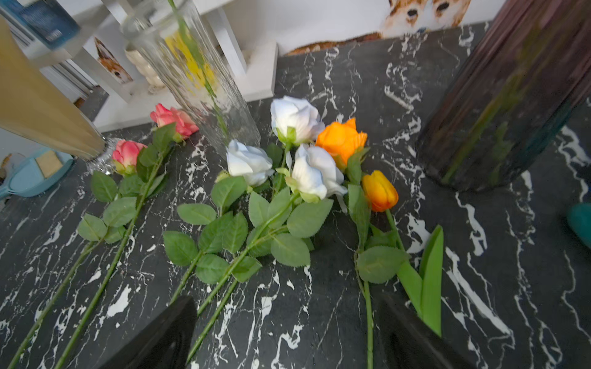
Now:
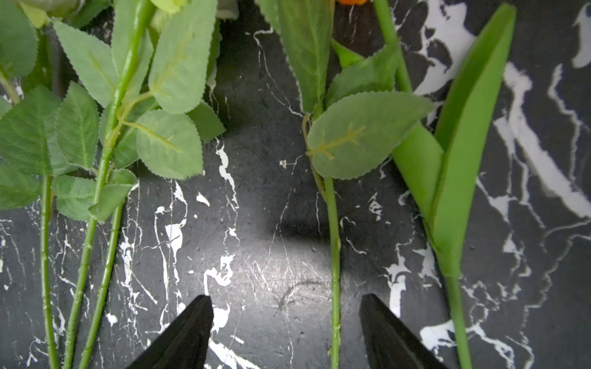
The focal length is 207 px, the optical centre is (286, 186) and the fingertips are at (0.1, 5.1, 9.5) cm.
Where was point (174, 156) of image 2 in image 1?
[292, 255]
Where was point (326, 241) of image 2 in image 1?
[364, 325]
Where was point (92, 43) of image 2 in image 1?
[262, 200]
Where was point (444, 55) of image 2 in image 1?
[418, 238]
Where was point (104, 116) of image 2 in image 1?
[255, 230]
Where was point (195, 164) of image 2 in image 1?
[304, 261]
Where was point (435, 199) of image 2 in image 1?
[421, 303]
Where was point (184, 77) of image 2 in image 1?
[307, 224]
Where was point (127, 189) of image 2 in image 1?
[259, 266]
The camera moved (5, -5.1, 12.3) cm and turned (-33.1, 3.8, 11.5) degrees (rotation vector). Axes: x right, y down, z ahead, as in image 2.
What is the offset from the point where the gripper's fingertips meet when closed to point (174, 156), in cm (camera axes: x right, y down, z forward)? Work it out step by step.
Match in image 1: (292, 255)
Lens distortion: small
With the camera's turn undone = (292, 255) rotated by (33.1, -3.8, -11.5) degrees = (279, 131)
Parallax in x = 279 − 174 = 105 px
Pixels from centre = 279 − 286 = -7 px
Depth = (focal length × move right − pixels from centre × move ahead) ÷ parallax = (207 × 5 − (-7) × 12.3) ÷ 105 = (1035 − (-86.1)) ÷ 105 = 1121.1 ÷ 105 = 10.7 cm
Right of the camera = (x − centre x) × depth ÷ focal length = (174 − 286) × 10.7 ÷ 207 = -5.8 cm
Down from the camera = (y − centre y) × depth ÷ focal length = (156 − 186) × 10.7 ÷ 207 = -1.6 cm
Offset = (right, down, depth) − fingertips = (-5.8, -1.6, 10.7) − (0.1, 5.1, 9.5) = (-5.9, -6.7, 1.2) cm
Between the fingers? no
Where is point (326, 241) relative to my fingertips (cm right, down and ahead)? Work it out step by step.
Match in image 1: (364, 325)
Lens distortion: small, but non-square pixels can throw off triangulation
Depth ≈ 12.3 cm
Right of the camera ≈ 2.4 cm
Down from the camera ≈ 3.1 cm
Offset = (right, down, depth) − fingertips = (2.4, 3.1, 12.3) − (0.1, 5.1, 9.5) = (2.3, -2.0, 2.8) cm
Between the fingers? no
